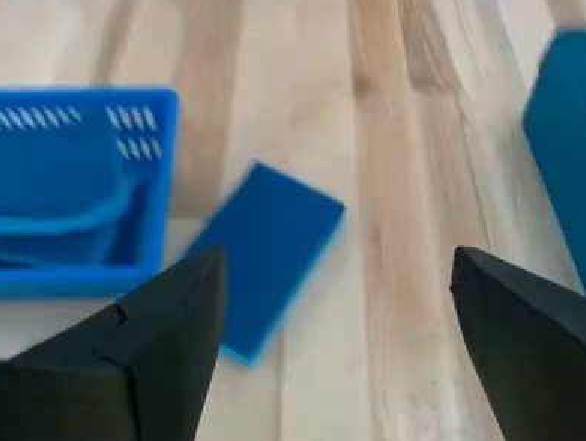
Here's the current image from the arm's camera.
distance, fingertips to the blue sponge located at (274, 223): 179 mm
